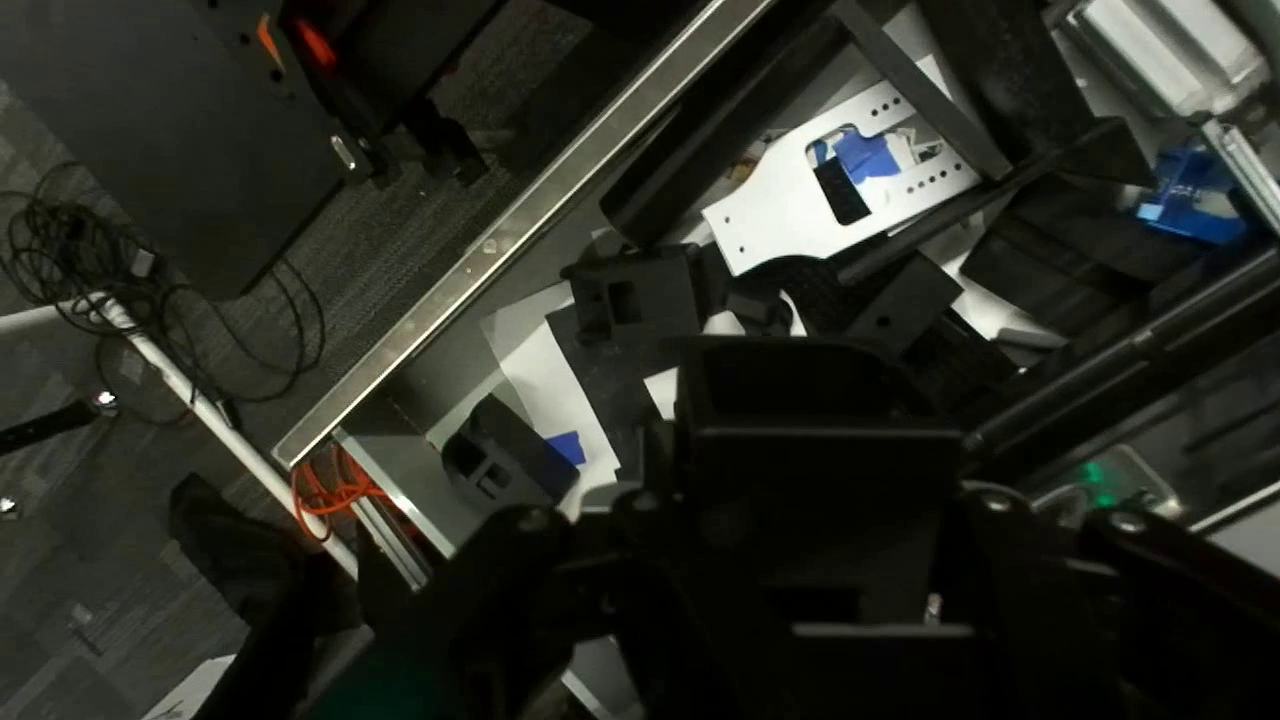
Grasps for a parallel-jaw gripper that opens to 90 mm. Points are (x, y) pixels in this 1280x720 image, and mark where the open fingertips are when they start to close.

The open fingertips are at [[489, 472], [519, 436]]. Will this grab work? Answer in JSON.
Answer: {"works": false, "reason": "too_narrow"}

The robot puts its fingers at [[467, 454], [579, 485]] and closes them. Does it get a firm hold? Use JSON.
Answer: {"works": false, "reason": "finger_hits_object"}

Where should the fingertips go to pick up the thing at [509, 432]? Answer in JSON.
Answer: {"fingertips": [[501, 505], [517, 393]]}

